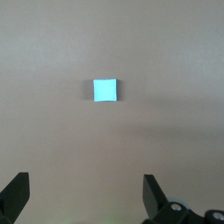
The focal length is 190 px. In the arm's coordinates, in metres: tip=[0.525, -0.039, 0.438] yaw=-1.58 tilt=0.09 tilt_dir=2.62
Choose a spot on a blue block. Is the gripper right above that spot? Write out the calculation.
Blue block: pixel (105, 89)
Where the gripper would land: (101, 108)
Gap right in the image ≈ 0.012 m
Gap up in the image ≈ 0.060 m
Image right, in the arm's axes = (cos(yaw), sin(yaw)) = (cos(-1.58), sin(-1.58)) = (-0.009, -1.000)
Image up, in the arm's axes = (-sin(yaw), cos(yaw)) = (1.000, -0.009)
Move = gap right × image right + gap up × image up = 0.012 × (-0.009, -1.000) + 0.060 × (1.000, -0.009) = (0.060, -0.013) m
Goal = tip + move = (0.525, -0.039) + (0.060, -0.013) = (0.585, -0.052) m
Distance to move = √(0.060² + (-0.013)²) = 0.061 m
Lined up (within 0.02 m)? 0.061 ≥ 0.02, so no
